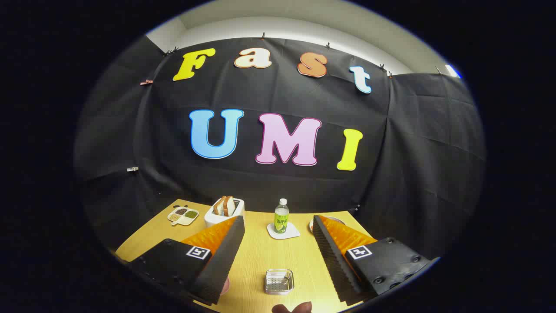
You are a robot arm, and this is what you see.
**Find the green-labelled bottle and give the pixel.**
(281, 216)

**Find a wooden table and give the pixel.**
(256, 256)

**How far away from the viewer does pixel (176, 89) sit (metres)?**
0.620 m.

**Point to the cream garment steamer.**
I can't spot any cream garment steamer.

